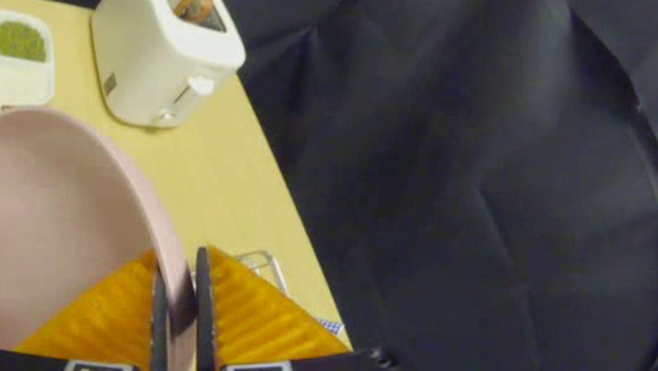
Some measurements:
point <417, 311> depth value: 99 centimeters
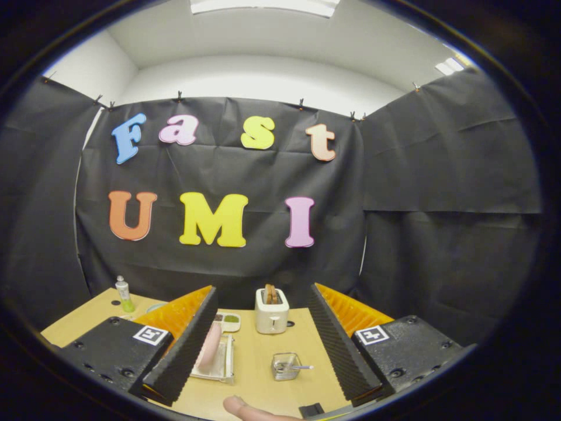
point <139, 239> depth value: 78 centimeters
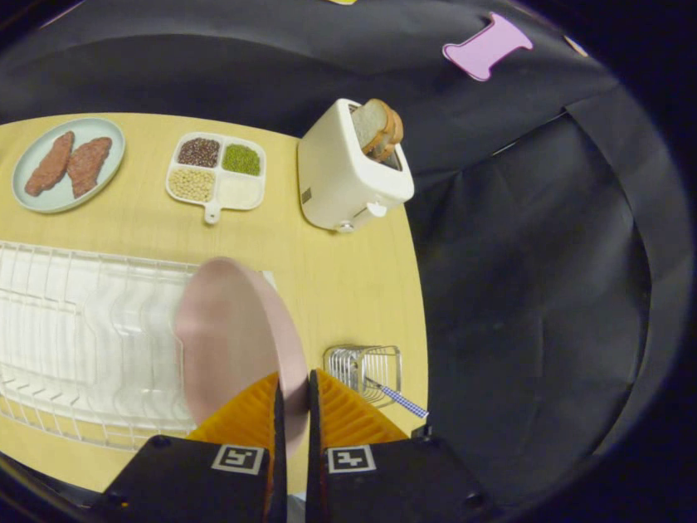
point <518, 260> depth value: 73 centimeters
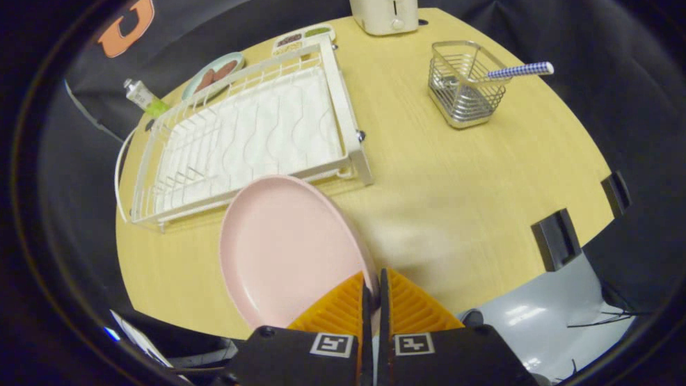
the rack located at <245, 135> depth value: 34 centimeters
